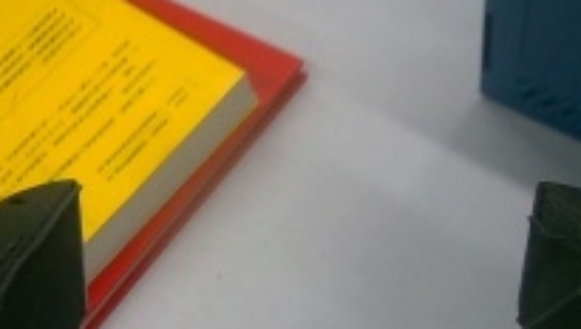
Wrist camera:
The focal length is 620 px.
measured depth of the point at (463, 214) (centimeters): 19.5
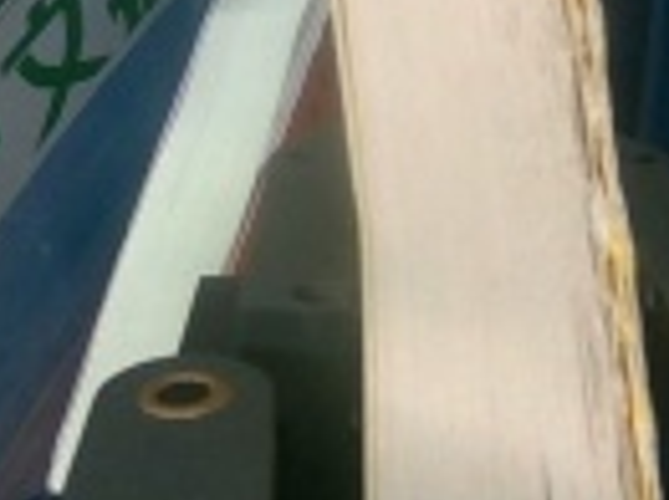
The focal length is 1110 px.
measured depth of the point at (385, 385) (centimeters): 8.0
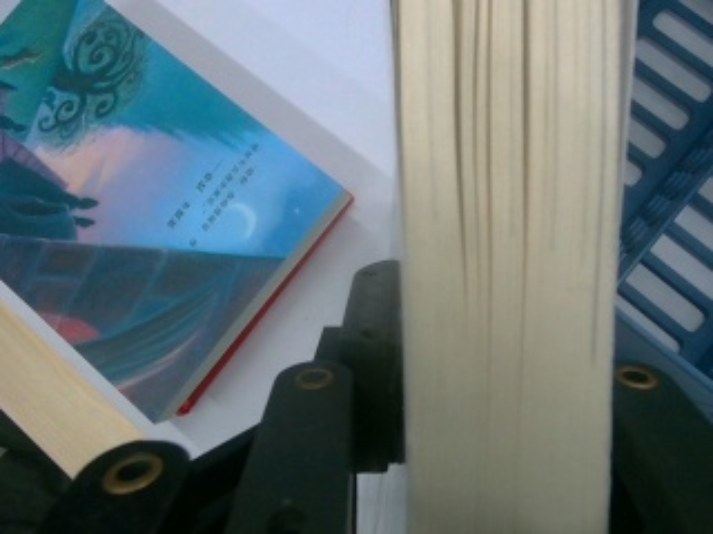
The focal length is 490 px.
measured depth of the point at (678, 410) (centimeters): 6.3
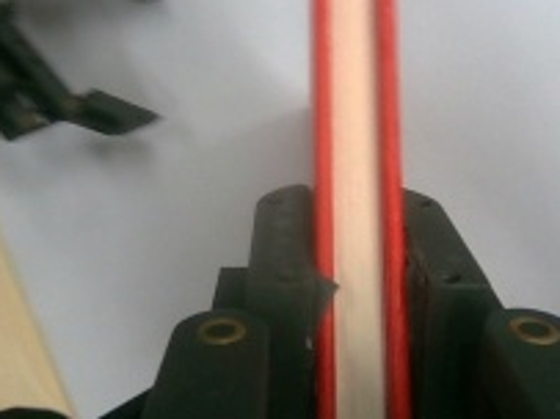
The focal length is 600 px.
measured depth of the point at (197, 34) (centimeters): 33.3
